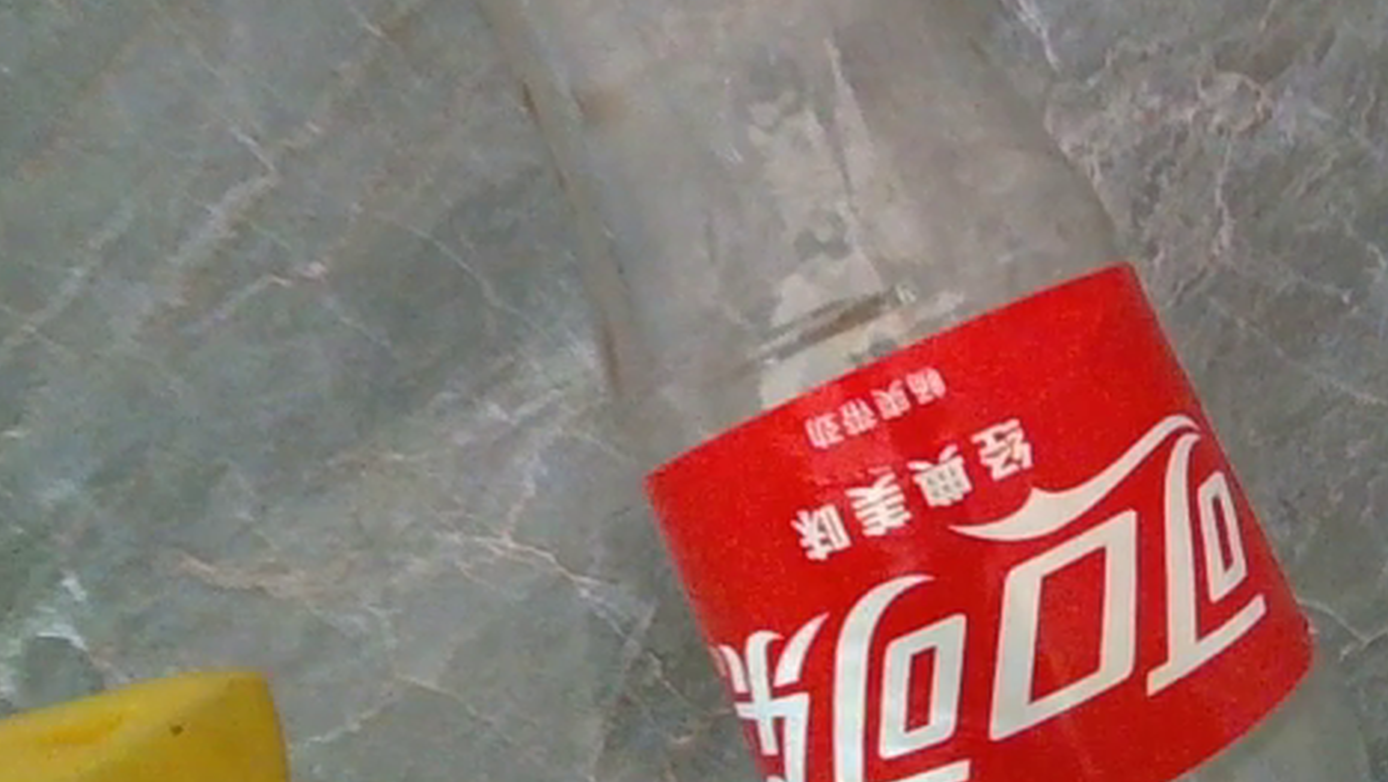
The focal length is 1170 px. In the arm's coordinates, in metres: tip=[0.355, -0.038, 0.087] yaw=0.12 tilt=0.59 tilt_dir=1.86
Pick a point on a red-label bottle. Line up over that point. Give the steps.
Red-label bottle: pixel (979, 611)
Spot straight below the gripper: (875, 692)
Gap right in the image ≈ 0.010 m
Gap up in the image ≈ 0.007 m
Image right, in the arm's axes = (cos(yaw), sin(yaw)) = (cos(0.12), sin(0.12)) = (0.993, 0.120)
Image up, in the arm's axes = (-sin(yaw), cos(yaw)) = (-0.120, 0.993)
Move = gap right × image right + gap up × image up = 0.010 × (0.993, 0.120) + 0.007 × (-0.120, 0.993) = (0.009, 0.008) m
Goal = tip + move = (0.355, -0.038) + (0.009, 0.008) = (0.364, -0.030) m
Length of the move = √(0.009² + 0.008²) = 0.012 m
Lined up to begin with (within 0.02 m)? 0.012 < 0.02, so yes
